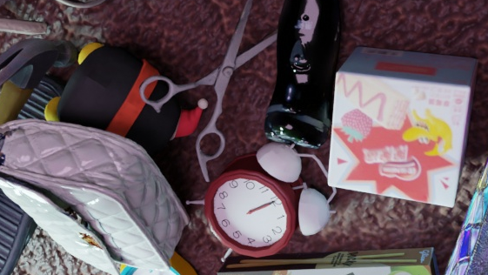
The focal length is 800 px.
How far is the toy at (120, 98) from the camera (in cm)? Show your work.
Endpoints: (68, 78), (199, 122)
Actual size ≈ 12.1 cm
Apparent size = √((199 − 68)² + (122 − 78)²) = 138 px
Depth = focal length × actual size ÷ apparent size = 800 × 12.1 ÷ 138 = 70.1 cm
